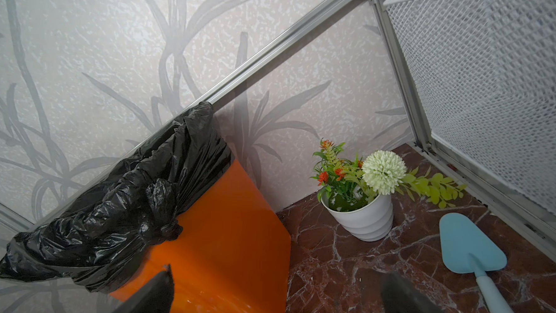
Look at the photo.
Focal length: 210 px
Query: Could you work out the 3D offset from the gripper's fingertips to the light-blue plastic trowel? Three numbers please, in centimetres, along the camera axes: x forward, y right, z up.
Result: [23.7, 30.7, -8.4]
